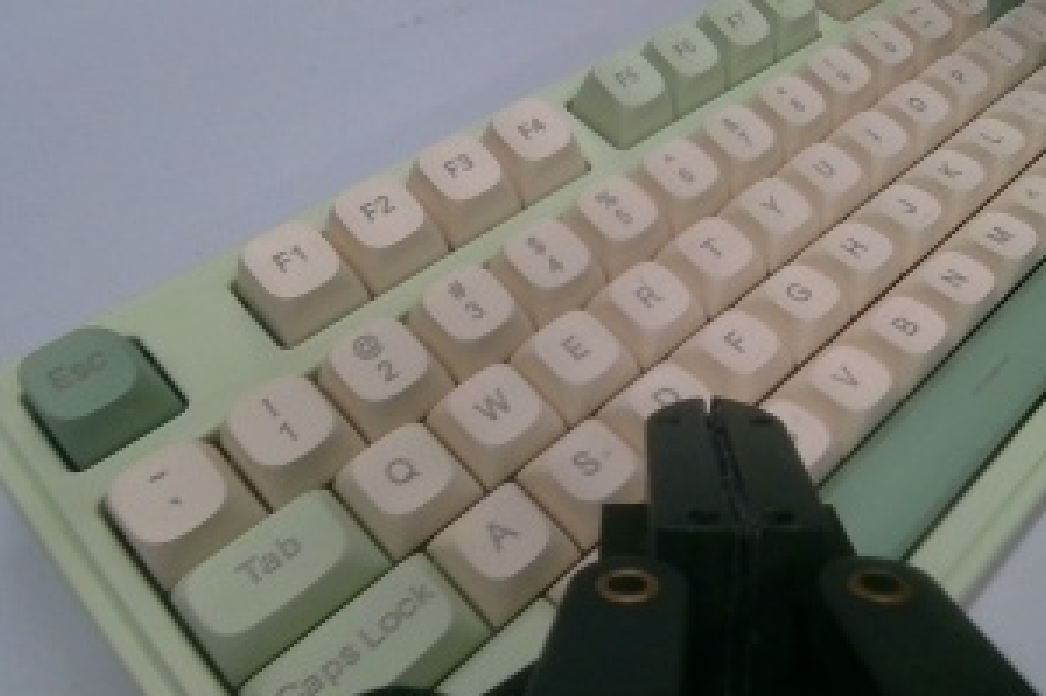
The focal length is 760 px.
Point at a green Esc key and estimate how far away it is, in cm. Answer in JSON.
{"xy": [103, 396], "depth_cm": 12.0}
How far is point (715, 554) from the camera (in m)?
0.073
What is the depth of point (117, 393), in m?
0.121
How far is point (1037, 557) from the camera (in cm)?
15.5
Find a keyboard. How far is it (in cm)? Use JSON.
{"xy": [876, 218], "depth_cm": 16.5}
